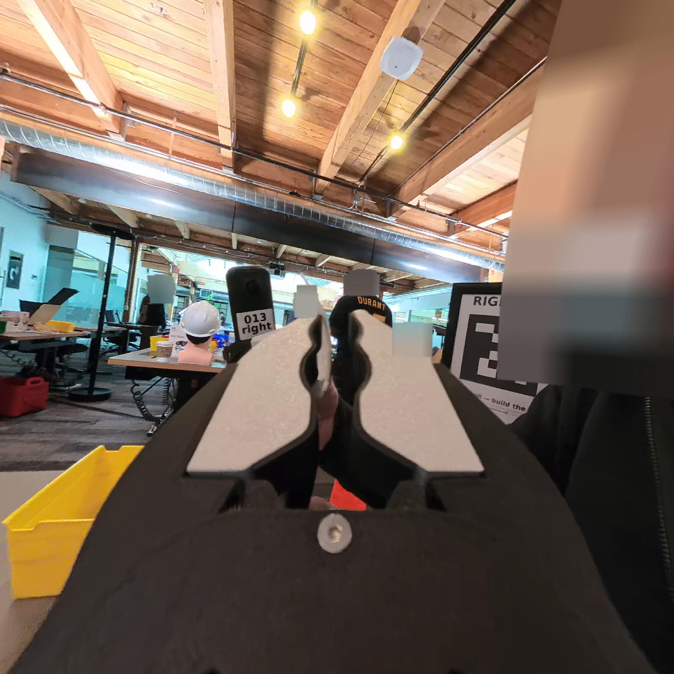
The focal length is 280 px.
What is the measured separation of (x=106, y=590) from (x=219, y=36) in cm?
307.7

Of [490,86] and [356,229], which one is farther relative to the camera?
[356,229]

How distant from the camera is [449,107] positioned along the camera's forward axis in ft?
9.225

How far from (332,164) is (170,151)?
2.001m

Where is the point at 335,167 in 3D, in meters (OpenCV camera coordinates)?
(-0.019, -2.059, 3.438)

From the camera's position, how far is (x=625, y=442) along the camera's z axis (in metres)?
0.277

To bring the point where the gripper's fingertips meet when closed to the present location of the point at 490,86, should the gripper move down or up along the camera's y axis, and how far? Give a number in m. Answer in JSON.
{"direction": "up", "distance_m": 2.230}

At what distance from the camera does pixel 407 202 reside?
407.5 centimetres

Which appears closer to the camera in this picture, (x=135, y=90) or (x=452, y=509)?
(x=452, y=509)

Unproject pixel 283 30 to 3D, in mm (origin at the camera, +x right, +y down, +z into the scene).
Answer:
(-436, -2482, 2286)

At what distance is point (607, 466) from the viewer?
278 millimetres

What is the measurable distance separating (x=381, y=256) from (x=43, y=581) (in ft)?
16.460

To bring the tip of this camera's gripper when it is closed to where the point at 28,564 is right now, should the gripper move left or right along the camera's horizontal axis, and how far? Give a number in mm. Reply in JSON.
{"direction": "left", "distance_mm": 362}

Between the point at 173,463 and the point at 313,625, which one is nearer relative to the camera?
the point at 313,625

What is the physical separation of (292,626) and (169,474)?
3.9 cm

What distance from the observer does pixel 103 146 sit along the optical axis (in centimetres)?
309.7

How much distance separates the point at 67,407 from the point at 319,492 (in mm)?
3323

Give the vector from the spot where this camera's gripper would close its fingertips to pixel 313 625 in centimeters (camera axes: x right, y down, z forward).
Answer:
(-0.4, 5.1, -10.3)

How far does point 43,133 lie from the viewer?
2926 millimetres

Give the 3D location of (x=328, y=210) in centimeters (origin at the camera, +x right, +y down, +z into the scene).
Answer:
(-12.5, -176.1, 394.5)

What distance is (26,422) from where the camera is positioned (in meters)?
2.403

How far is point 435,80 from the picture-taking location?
255.5 centimetres

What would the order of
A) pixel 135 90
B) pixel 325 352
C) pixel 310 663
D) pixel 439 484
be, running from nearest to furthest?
pixel 310 663, pixel 439 484, pixel 325 352, pixel 135 90

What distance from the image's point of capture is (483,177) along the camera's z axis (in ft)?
12.590

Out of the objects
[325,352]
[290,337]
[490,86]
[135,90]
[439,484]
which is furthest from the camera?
[135,90]

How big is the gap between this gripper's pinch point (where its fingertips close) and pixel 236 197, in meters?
4.091

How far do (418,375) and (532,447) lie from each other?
1.221 feet
